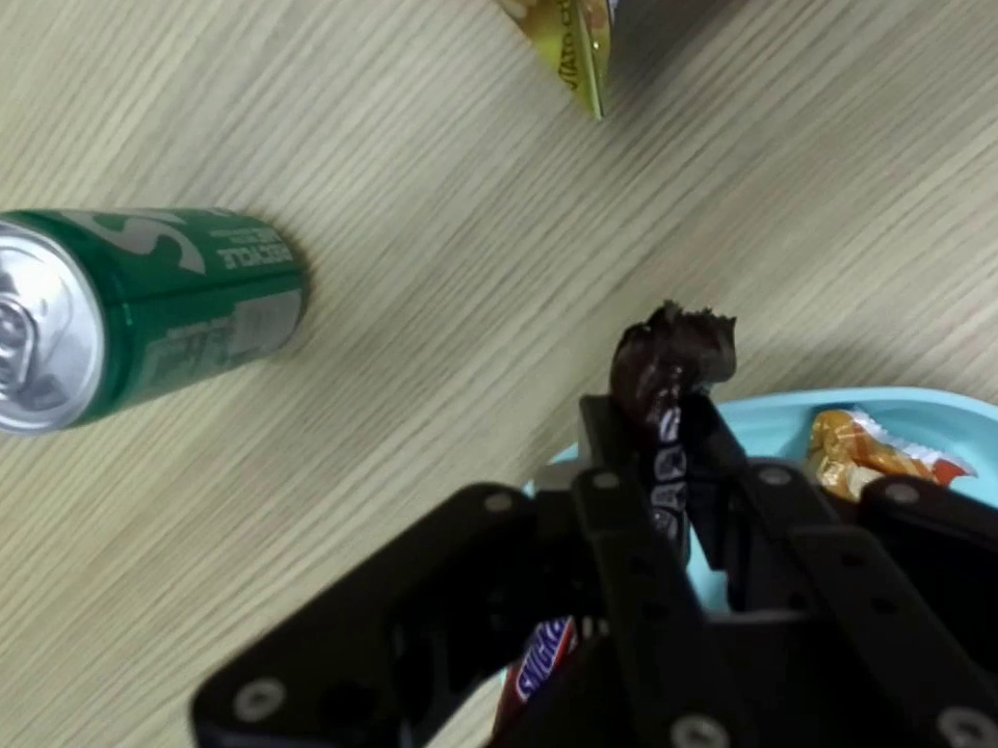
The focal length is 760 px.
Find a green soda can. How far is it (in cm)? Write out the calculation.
Location: (202, 282)
Edges: (112, 212), (112, 413)
Span in the image = 413 - 212 = 201 px
Physical span ≈ 5.3 cm
Distance from the camera = focal length · physical span / span in the image = 760 · 5.3 / 201 = 20.0 cm
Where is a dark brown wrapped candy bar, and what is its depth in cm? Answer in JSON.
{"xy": [670, 357], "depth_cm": 14.9}
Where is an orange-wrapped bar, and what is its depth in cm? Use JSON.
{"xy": [847, 453], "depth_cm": 22.9}
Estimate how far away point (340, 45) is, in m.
0.260
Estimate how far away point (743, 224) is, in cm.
24.3
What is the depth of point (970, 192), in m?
0.228
